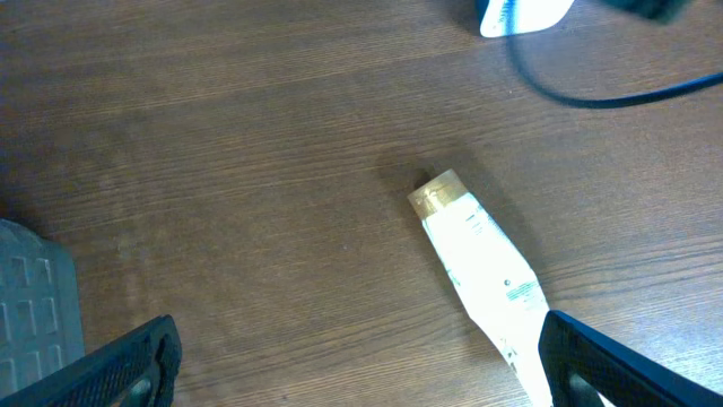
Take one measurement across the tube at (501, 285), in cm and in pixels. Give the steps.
Real size ≈ 6.5 cm
Edge pixels: (466, 309), (529, 267)
Size in the image = √((529 − 466)² + (309 − 267)²) = 76 px
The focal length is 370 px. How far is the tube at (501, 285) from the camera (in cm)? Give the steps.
Depth = focal length × real size / size in the image = 370 × 6.5 / 76 = 31.6 cm
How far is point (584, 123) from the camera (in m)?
0.374
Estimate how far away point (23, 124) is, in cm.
35.9
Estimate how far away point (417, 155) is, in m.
0.364
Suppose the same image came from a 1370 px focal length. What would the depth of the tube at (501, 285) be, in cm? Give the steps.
Depth = focal length × real size / size in the image = 1370 × 6.5 / 76 = 117.2 cm
